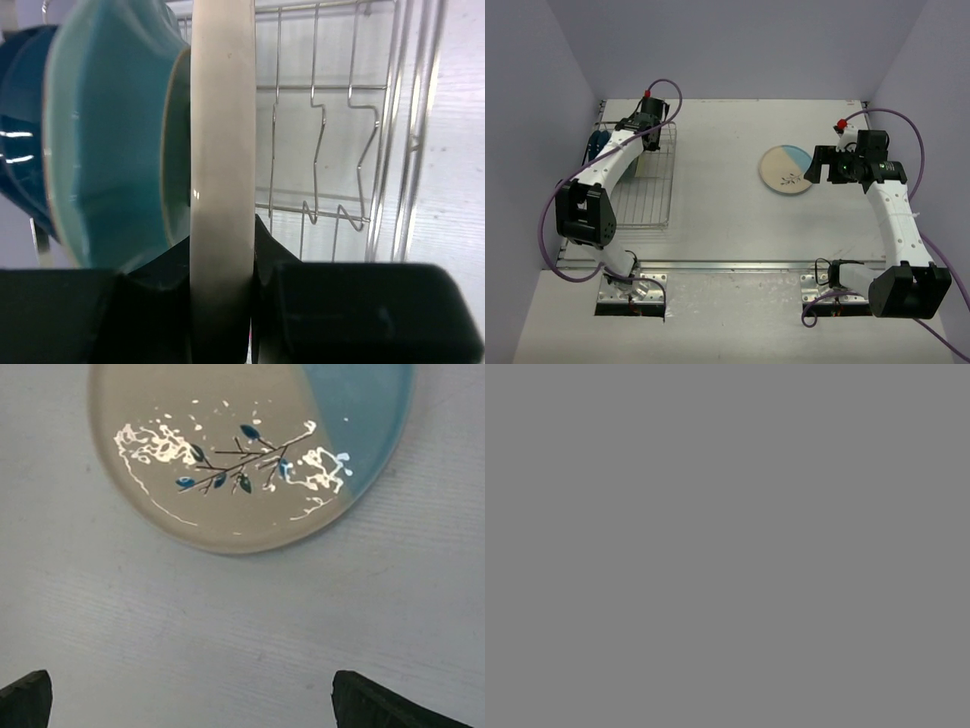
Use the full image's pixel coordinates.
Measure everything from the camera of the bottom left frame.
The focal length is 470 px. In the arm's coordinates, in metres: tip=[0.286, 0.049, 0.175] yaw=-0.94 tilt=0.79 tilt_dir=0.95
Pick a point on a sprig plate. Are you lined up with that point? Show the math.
Sprig plate: at (250, 427)
Spot straight below the gripper: (271, 617)
Gap right in the picture ~ -0.014 m
Gap up in the picture ~ 0.125 m
Picture right, in the arm's axes = (cos(yaw), sin(yaw)) = (cos(-0.94), sin(-0.94)) = (0.590, -0.808)
Picture up, in the arm's axes = (-sin(yaw), cos(yaw)) = (0.808, 0.590)
Move = gap right * picture right + gap up * picture up = -0.014 * (0.590, -0.808) + 0.125 * (0.808, 0.590) = (0.093, 0.085) m
New position = tip + move = (0.286, 0.049) + (0.093, 0.085) = (0.379, 0.134) m
Distance to move = sqrt(0.093**2 + 0.085**2) = 0.126 m
Lined up (within 0.02 m)? 0.126 >= 0.02, so no
